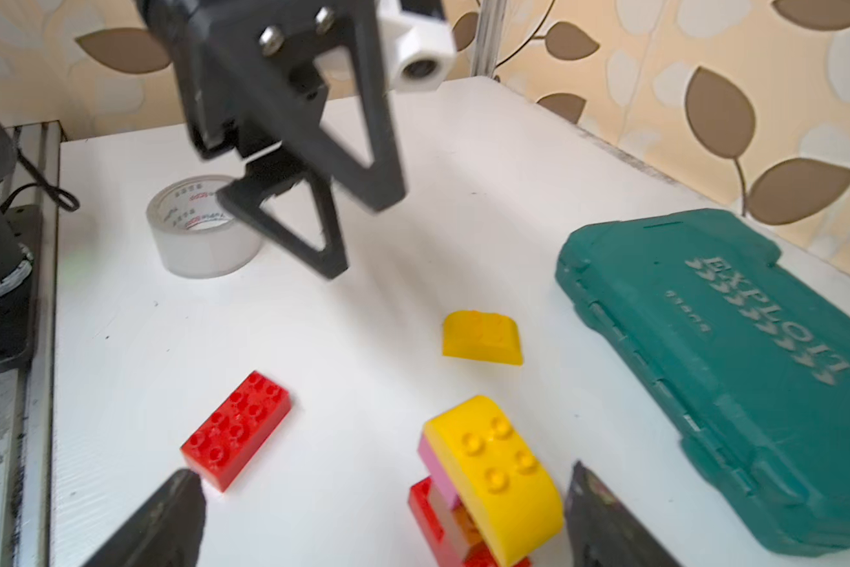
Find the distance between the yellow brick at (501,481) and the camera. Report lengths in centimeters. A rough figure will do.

18 centimeters

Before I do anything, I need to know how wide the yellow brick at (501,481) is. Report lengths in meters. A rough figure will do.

0.04 meters

